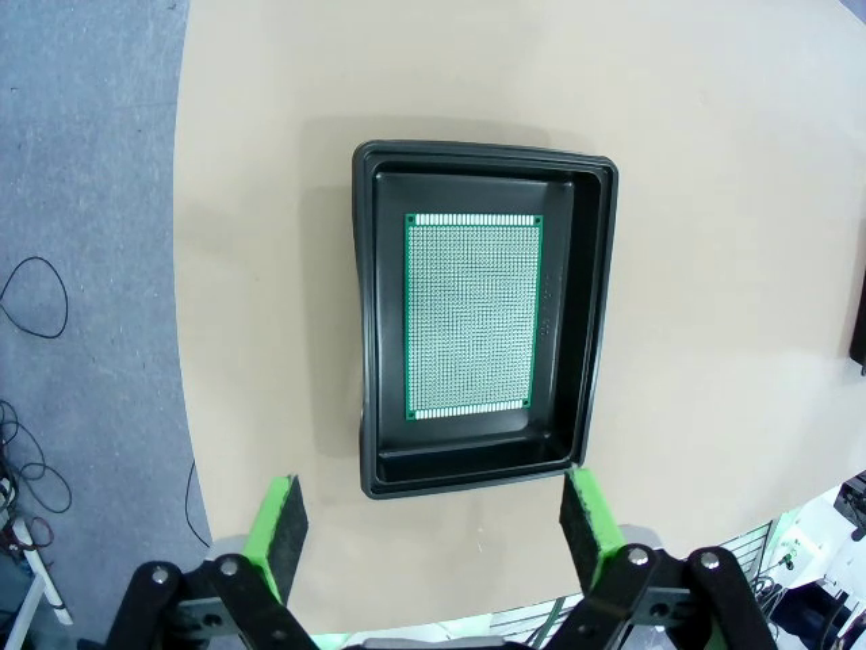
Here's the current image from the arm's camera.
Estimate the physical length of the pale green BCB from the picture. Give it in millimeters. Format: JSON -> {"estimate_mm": 117}
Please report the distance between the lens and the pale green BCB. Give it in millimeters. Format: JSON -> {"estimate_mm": 272}
